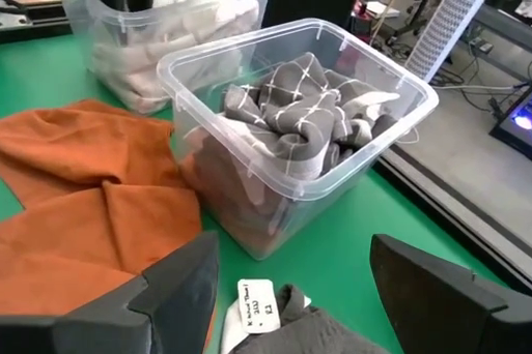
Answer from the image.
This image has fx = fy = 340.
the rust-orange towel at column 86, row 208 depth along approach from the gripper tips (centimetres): 20.9
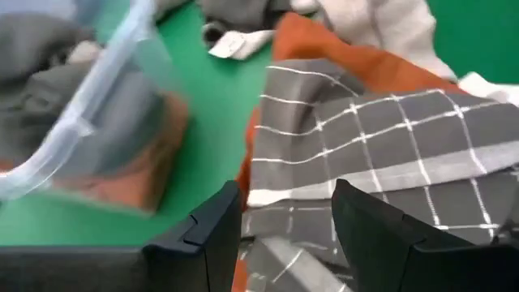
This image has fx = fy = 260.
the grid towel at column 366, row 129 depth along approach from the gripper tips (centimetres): 11.2
